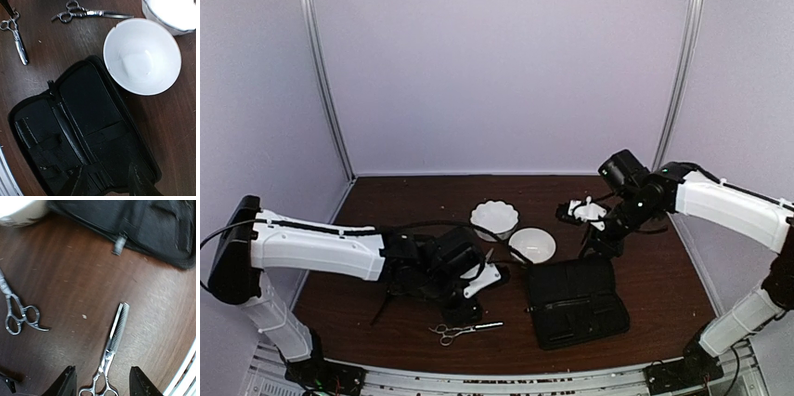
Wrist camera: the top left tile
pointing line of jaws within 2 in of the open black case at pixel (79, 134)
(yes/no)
no
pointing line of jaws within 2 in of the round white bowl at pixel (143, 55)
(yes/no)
no
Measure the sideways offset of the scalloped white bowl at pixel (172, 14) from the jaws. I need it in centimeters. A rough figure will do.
My estimate is 13 cm to the right.
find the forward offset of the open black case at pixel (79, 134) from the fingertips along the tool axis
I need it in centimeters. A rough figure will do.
Something like 11 cm.
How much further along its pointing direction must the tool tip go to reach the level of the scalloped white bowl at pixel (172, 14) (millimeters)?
205 mm.
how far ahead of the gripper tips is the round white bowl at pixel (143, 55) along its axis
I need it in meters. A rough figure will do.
Looks like 0.18 m.
